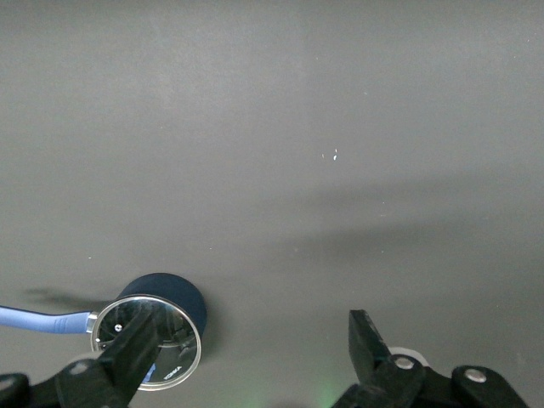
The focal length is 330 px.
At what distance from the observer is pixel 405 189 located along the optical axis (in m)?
0.534

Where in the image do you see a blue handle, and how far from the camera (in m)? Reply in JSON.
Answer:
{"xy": [51, 322], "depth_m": 0.526}

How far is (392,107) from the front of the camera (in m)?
0.499

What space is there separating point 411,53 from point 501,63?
13.6cm

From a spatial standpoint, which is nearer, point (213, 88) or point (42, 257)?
point (213, 88)

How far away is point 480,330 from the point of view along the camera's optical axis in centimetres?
60.6

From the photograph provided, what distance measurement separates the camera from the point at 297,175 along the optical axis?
0.528m

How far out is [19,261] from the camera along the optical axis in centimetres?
56.7

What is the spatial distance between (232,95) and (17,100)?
32.7 centimetres

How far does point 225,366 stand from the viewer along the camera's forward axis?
0.627 m

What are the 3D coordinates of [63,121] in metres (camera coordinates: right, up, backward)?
(-0.326, 0.132, -0.504)

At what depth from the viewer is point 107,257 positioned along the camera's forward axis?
56.5cm

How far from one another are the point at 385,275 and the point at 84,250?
0.523 m

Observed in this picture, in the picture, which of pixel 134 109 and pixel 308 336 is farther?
pixel 308 336

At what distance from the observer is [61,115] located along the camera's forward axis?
501 mm

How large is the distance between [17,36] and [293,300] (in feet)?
1.932

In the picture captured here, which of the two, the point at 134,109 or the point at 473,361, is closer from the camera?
the point at 134,109

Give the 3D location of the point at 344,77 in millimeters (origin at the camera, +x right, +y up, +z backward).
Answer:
(104, 193, -488)
